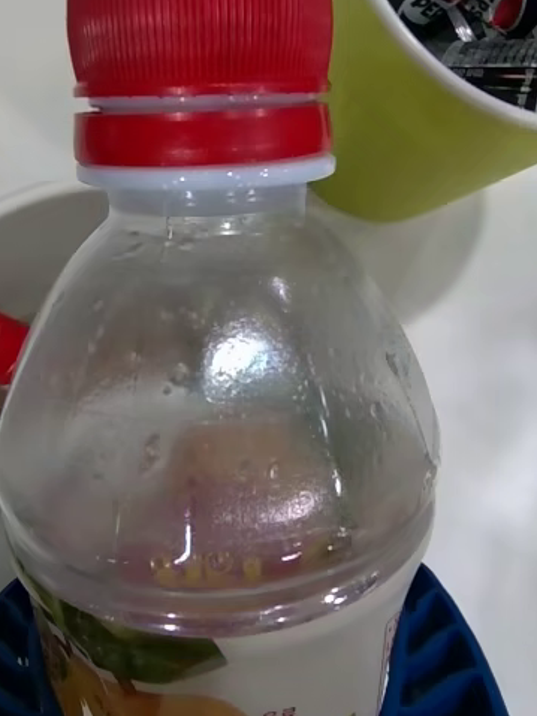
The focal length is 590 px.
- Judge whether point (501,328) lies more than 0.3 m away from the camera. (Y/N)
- Y
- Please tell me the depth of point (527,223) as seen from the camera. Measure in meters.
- 0.503 m
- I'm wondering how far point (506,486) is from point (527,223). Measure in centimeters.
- 21.8 cm
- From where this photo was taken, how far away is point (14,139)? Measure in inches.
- 17.2 in
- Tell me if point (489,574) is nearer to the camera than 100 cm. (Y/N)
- Y
